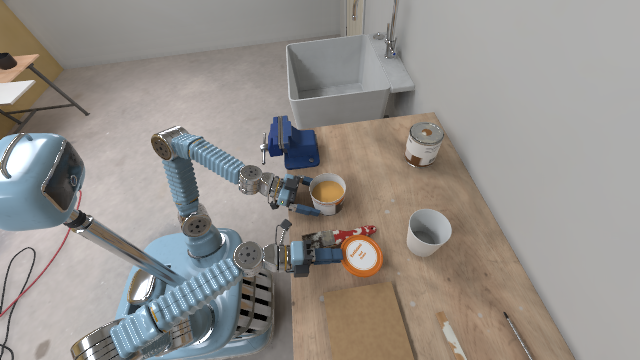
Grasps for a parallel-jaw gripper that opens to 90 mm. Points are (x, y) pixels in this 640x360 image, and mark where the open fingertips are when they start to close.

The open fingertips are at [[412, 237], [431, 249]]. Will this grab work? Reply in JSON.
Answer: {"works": false, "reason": "too_narrow"}

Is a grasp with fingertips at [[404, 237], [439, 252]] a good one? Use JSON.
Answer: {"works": true}

